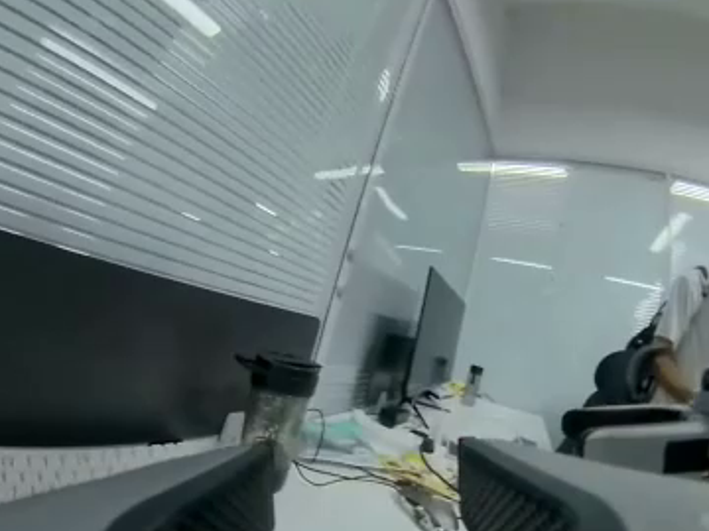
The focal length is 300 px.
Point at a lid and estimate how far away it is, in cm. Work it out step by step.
Pixel: (276, 372)
Endpoints: (247, 368), (317, 379)
Apparent span = sqrt((317 - 247)^2 + (379 - 368)^2) = 71 px
Real span: about 9.1 cm
Distance from the camera = focal length * real span / apparent span = 300 * 9.1 / 71 = 38.5 cm
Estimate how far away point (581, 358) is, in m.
1.432
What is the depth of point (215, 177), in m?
0.413
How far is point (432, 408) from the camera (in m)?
1.100
